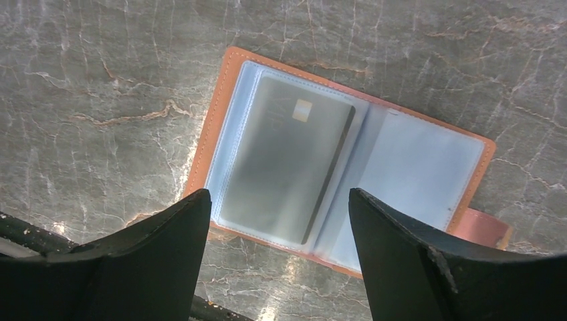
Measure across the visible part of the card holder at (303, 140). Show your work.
Actual size ≈ 19.5 cm
Edge pixels: (203, 129), (508, 237)
Apparent size = √((508 − 203)² + (237 − 129)²) = 324 px
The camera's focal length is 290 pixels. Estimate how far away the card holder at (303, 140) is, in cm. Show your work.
Depth = focal length × actual size ÷ apparent size = 290 × 19.5 ÷ 324 = 17.5 cm
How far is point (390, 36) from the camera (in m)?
0.156
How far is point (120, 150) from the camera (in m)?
0.176
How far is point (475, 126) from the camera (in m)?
0.163
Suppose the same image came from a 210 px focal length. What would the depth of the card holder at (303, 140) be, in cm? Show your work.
Depth = focal length × actual size ÷ apparent size = 210 × 19.5 ÷ 324 = 12.6 cm
